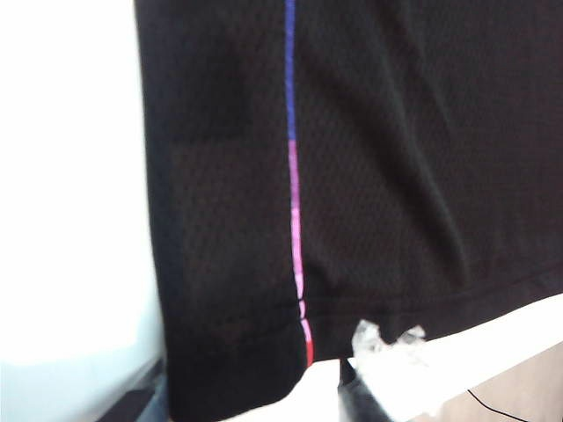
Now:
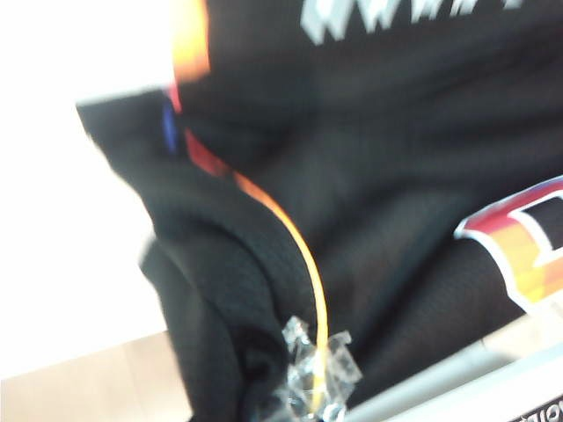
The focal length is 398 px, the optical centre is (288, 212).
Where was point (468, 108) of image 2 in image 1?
out of view
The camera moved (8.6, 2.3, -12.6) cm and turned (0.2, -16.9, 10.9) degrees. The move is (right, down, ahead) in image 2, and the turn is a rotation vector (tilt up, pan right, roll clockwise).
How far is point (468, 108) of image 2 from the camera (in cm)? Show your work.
Same point in image 1: out of view, so can't triangulate
Depth ≈ 26.3 cm
